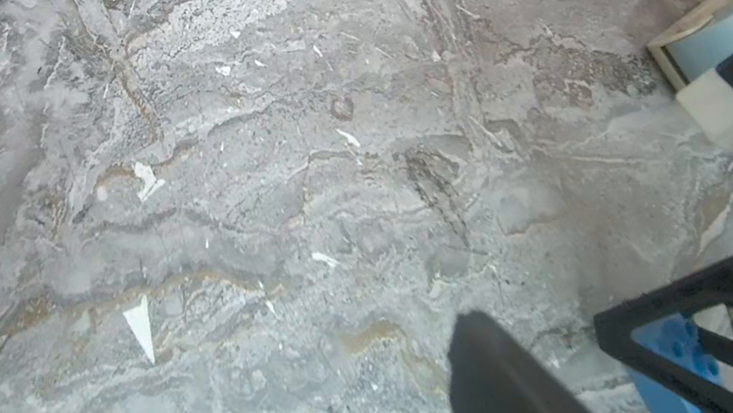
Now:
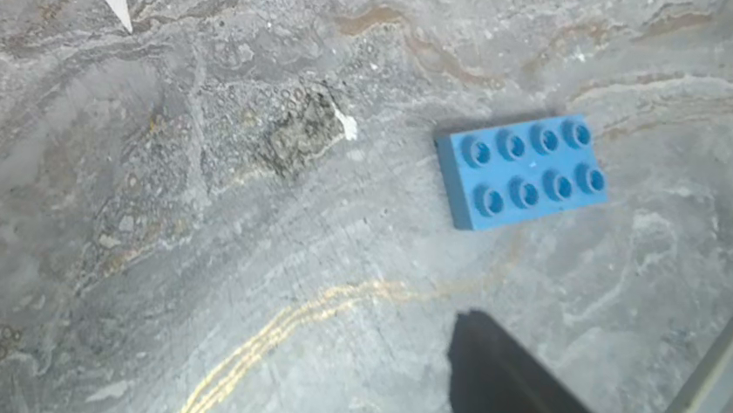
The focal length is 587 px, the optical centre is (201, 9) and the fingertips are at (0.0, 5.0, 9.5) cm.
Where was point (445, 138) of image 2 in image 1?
out of view
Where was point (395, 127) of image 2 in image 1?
out of view
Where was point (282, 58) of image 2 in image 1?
[292, 383]
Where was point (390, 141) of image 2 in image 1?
out of view
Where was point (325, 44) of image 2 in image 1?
[331, 364]
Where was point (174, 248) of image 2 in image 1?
out of view
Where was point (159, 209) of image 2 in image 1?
out of view
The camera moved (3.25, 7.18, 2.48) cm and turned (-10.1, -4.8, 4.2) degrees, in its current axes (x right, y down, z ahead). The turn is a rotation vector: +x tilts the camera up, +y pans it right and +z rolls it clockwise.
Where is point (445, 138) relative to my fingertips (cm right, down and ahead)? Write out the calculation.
Match in image 1: out of view, so can't triangulate
Estimated depth ~ 21.5 cm
Right of the camera ~ 8.9 cm
Down from the camera ~ 4.4 cm
From the fingertips = (right, down, depth) - fingertips = (8.9, 4.4, 21.5) - (0.0, 5.0, 9.5) = (8.9, -0.6, 12.0) cm
Between the fingers? no
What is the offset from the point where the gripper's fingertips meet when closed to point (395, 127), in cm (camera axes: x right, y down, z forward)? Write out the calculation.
Match in image 1: out of view, so can't triangulate
Estimated depth ~ 21.8 cm
Right of the camera ~ 7.2 cm
Down from the camera ~ 4.1 cm
From the fingertips = (right, down, depth) - fingertips = (7.2, 4.1, 21.8) - (0.0, 5.0, 9.5) = (7.2, -0.9, 12.3) cm
Between the fingers? no
